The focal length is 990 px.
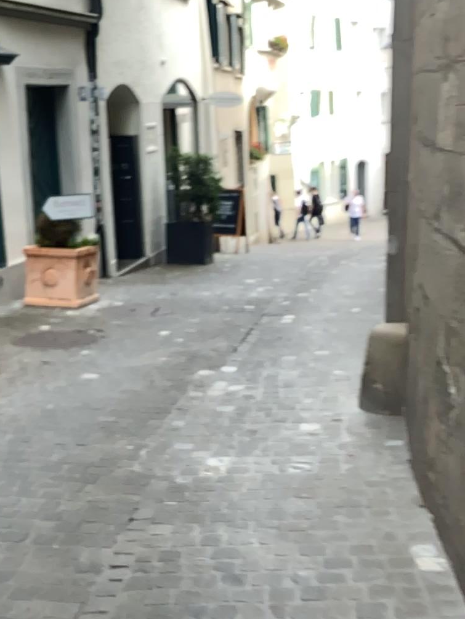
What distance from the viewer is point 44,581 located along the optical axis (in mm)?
3410

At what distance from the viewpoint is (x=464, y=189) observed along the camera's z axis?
3.16 meters

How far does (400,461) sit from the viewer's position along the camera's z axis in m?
4.60

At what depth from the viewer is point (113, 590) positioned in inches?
131

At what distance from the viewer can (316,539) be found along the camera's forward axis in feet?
12.1

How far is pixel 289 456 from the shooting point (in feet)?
15.5

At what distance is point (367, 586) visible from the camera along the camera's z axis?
3.29 metres

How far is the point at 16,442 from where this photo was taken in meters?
4.98
